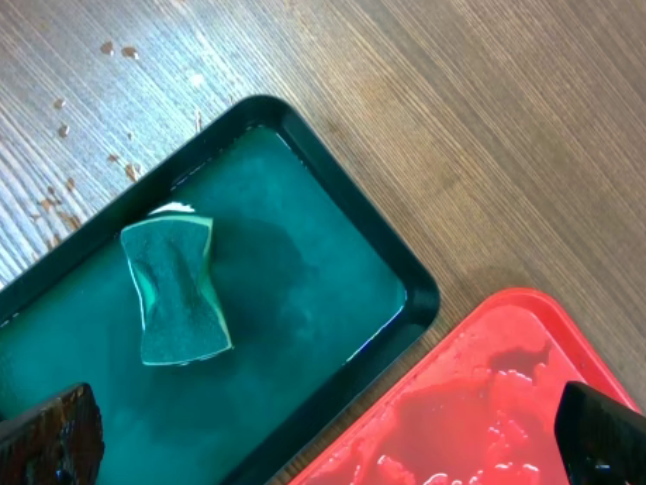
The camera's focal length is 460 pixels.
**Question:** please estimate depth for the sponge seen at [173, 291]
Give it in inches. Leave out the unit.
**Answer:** 10.9

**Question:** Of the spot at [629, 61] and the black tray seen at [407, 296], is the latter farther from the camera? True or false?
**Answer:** False

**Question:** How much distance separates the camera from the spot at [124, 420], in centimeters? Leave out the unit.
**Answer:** 29.7

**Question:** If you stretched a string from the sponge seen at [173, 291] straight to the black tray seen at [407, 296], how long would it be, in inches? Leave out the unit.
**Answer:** 6.4

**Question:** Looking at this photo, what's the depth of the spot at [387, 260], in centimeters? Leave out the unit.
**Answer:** 33.0

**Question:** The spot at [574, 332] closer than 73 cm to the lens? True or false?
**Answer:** True

